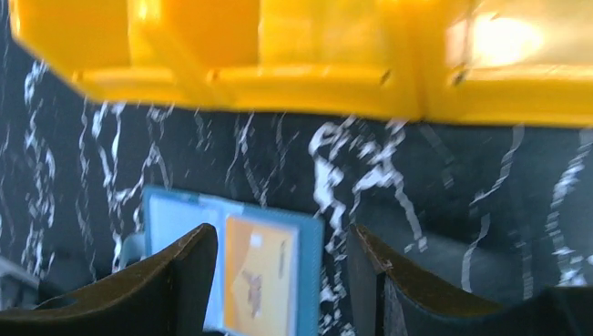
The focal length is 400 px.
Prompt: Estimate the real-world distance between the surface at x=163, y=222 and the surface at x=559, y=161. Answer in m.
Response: Roughly 0.261 m.

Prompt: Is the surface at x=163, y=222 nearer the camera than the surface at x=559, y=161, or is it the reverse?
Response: The surface at x=559, y=161.

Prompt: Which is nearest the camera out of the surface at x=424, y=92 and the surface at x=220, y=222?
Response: The surface at x=424, y=92 is closest.

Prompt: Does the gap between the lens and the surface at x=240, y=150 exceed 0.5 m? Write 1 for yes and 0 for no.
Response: 0

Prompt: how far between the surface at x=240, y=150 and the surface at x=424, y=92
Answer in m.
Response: Around 0.141 m, point to point.

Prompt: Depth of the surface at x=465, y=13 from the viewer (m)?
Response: About 0.180 m from the camera.

